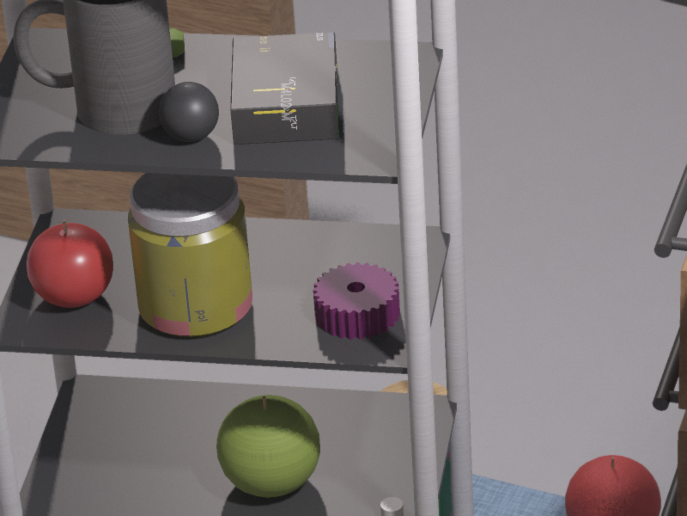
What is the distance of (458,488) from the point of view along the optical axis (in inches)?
86.38

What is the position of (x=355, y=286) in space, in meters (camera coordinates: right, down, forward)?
(0.009, 0.020, 1.976)

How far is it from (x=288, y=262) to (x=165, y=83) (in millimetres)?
201

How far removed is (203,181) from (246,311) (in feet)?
0.327

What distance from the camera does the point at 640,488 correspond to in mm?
2206

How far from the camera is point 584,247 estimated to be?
4.104m

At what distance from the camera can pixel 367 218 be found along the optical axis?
13.756ft

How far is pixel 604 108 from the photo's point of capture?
14.443ft

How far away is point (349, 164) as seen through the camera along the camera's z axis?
185.4 cm

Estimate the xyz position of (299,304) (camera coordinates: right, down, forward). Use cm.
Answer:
(-3.1, 3.2, 199.5)

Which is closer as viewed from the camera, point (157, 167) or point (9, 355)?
point (157, 167)

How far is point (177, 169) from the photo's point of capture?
6.115ft

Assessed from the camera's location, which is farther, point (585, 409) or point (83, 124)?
point (585, 409)

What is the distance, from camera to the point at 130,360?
394.2 cm

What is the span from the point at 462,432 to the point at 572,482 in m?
0.118

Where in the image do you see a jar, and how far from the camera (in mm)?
(190, 253), 1922 mm

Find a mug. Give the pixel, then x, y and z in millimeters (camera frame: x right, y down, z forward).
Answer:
(108, 59), at (-154, -130, 1865)

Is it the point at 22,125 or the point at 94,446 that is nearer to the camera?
the point at 22,125

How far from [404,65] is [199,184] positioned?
22.4cm
